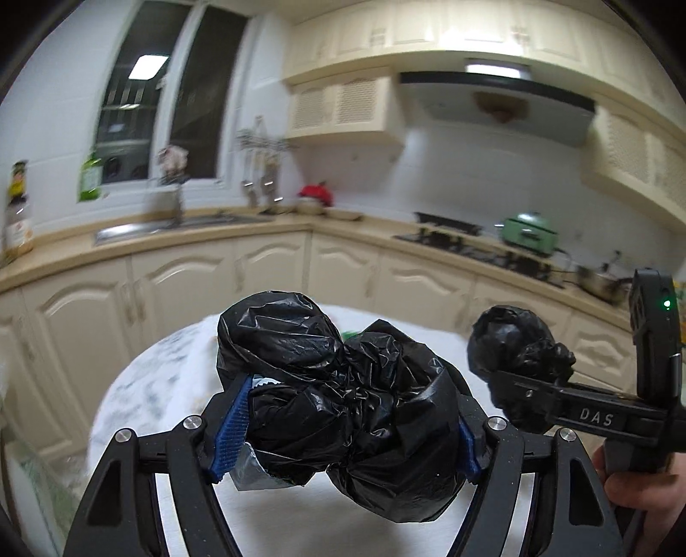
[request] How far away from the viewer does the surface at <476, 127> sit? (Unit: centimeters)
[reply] 127.6 cm.
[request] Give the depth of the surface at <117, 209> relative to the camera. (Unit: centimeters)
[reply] I'd say 86.6 cm.
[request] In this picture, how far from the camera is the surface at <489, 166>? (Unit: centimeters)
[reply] Looks like 132.5 cm.
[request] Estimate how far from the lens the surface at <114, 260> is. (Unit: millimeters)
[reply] The surface at <114, 260> sits about 596 mm away.
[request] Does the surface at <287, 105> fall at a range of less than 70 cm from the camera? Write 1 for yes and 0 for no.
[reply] 0
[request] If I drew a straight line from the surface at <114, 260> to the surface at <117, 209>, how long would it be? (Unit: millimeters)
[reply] Somewhere around 511 mm.
